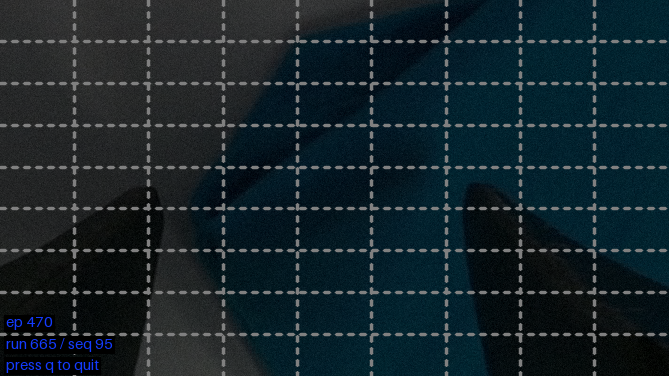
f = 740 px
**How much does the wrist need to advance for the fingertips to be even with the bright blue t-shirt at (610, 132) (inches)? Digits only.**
1.9

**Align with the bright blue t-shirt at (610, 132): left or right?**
right

